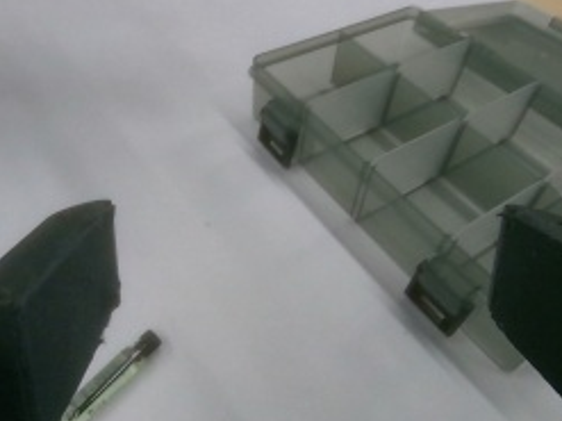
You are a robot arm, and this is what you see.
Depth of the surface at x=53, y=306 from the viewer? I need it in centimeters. Around 7.0 centimeters.
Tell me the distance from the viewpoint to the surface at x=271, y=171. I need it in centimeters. Estimated at 27.1 centimeters.
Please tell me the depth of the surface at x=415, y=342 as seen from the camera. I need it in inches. It's 8.5 inches away.
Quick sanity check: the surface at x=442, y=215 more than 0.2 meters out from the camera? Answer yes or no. yes
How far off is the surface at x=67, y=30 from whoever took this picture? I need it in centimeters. Close to 34.3 centimeters.
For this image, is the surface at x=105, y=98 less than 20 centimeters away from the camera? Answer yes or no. no
